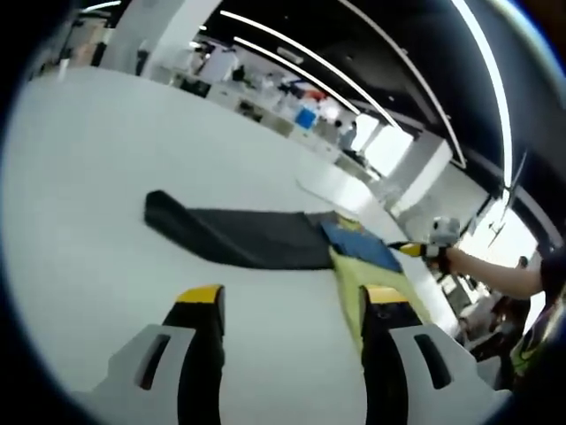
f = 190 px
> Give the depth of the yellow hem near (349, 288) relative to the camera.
11.5 inches.
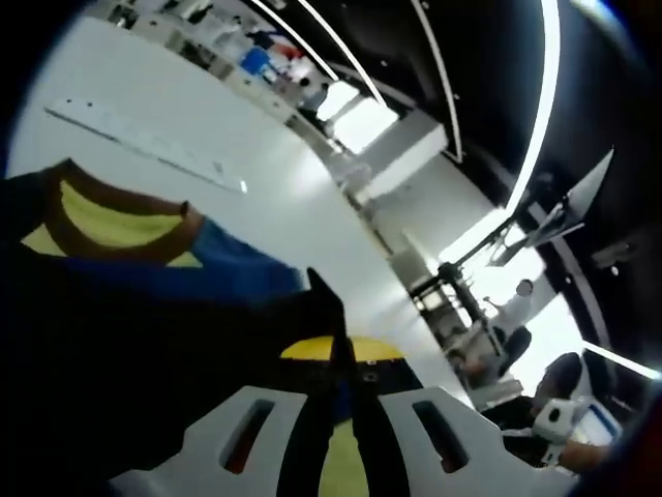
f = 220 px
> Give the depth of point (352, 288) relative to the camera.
11.9 inches.
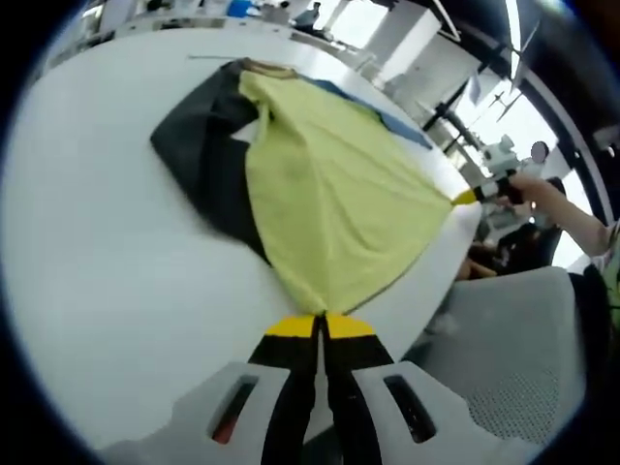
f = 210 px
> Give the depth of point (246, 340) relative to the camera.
3.9 inches.
